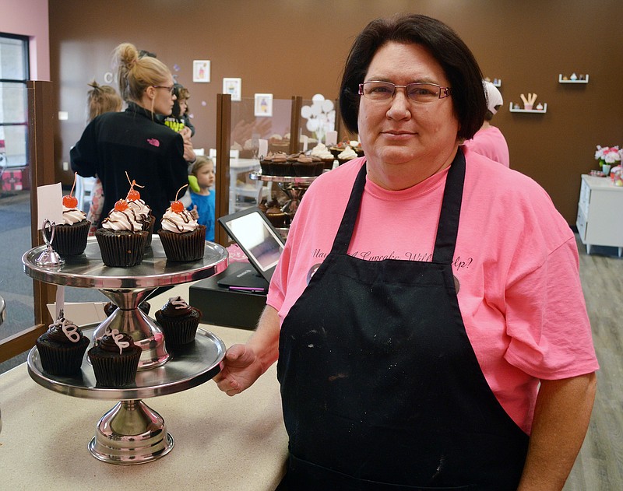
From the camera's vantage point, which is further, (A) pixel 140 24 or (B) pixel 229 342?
(A) pixel 140 24

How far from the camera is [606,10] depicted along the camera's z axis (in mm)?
8211

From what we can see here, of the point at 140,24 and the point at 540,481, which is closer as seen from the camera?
the point at 540,481

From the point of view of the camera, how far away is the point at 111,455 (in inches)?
49.9

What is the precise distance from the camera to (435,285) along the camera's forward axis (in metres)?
1.20

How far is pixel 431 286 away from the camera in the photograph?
1198mm

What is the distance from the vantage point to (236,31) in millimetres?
9992

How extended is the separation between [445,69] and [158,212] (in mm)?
2628

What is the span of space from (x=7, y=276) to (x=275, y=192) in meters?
2.31

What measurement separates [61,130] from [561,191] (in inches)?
340

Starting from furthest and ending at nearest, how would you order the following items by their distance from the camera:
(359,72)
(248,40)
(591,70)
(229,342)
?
(248,40)
(591,70)
(229,342)
(359,72)

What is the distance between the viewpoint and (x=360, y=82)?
1493 millimetres

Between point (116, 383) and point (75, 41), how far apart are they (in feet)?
37.1

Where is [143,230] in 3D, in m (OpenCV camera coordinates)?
(-0.36, -0.03, 1.34)

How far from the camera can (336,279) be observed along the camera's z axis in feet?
4.26

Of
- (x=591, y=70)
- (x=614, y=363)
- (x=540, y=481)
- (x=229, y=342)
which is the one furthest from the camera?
(x=591, y=70)

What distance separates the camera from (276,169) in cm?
331

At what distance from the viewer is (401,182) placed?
134 cm

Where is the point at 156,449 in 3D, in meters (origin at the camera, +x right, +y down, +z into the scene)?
(-0.32, 0.43, 1.30)

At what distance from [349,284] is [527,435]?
47 cm

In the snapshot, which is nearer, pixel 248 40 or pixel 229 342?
pixel 229 342

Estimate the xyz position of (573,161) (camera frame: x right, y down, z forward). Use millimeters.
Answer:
(3623, -1163, 8641)

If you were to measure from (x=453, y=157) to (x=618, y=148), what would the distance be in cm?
786
